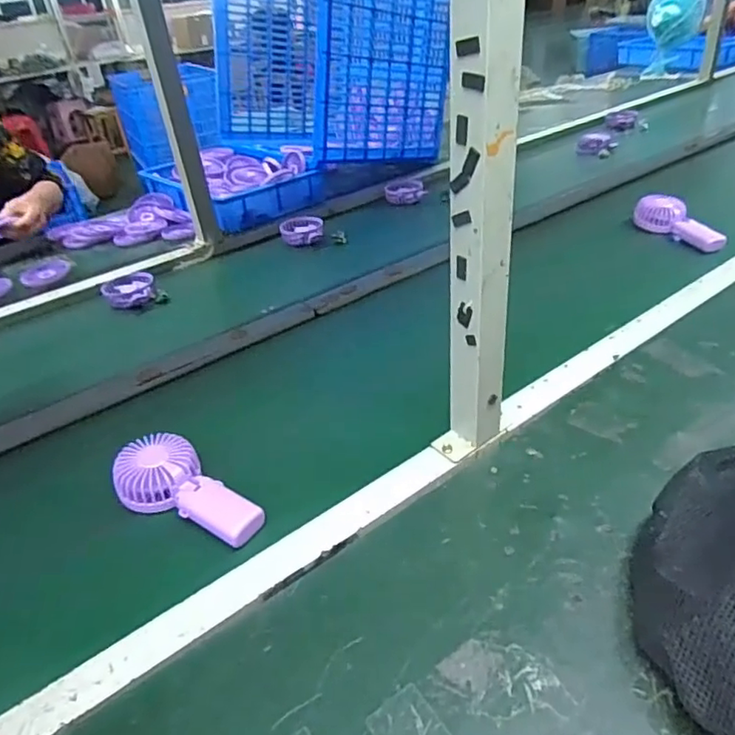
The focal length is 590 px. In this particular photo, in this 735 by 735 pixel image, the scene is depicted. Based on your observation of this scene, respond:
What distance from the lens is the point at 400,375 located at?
0.82 metres

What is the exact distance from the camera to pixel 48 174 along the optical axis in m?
1.60

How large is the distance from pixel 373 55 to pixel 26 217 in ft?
2.92

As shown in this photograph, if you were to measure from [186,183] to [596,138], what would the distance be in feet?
3.92

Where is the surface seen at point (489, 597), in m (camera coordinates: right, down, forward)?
(0.106, 0.200, 0.510)

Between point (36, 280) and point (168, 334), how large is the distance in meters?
0.38

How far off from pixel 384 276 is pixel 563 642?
2.325 feet

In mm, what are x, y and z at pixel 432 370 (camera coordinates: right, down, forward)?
(92, 4, 827)

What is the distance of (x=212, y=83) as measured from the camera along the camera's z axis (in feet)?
5.58

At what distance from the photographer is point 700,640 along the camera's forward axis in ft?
1.33

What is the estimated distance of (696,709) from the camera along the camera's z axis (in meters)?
0.39

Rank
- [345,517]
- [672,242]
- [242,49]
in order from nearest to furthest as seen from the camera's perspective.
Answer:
[345,517] < [672,242] < [242,49]

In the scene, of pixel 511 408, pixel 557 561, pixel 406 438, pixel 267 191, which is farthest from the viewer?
pixel 267 191

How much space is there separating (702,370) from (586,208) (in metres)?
0.88

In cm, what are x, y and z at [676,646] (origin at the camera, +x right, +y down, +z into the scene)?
(21.8, 19.7, 41.3)

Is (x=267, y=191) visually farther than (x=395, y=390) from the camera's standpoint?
Yes

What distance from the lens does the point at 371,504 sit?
0.60 meters

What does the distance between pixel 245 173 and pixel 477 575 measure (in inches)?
49.96

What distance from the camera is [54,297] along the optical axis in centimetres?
112.5

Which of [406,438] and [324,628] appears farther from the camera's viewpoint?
[406,438]

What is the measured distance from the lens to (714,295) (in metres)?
0.89

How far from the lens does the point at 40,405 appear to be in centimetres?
83.8

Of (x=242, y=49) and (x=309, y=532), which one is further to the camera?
(x=242, y=49)
